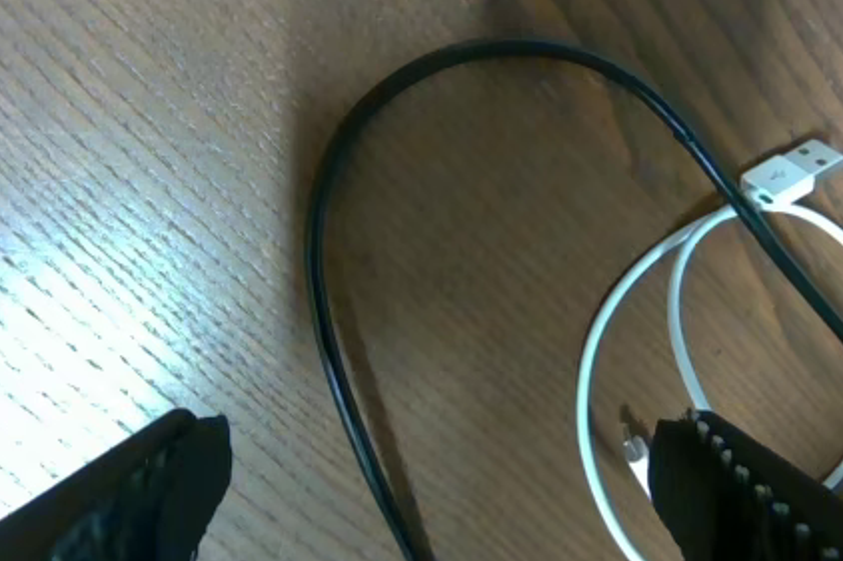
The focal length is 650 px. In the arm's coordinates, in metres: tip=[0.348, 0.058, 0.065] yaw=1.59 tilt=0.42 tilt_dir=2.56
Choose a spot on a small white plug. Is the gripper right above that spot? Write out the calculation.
Small white plug: pixel (780, 180)
Going straight down, the gripper lands at: (369, 318)
Error right in the image ≈ 0.114 m
Error up in the image ≈ 0.036 m
Image right, in the arm's axes = (cos(yaw), sin(yaw)) = (cos(1.59), sin(1.59)) = (-0.019, 1.000)
Image up, in the arm's axes = (-sin(yaw), cos(yaw)) = (-1.000, -0.019)
Move = error right * image right + error up * image up = 0.114 * (-0.019, 1.000) + 0.036 * (-1.000, -0.019) = (-0.038, 0.113) m
Goal = tip + move = (0.348, 0.058) + (-0.038, 0.113) = (0.310, 0.171) m
Distance to move = sqrt((-0.038)^2 + 0.113^2) = 0.119 m
Lined up (within 0.02 m)? 0.119 >= 0.02, so no
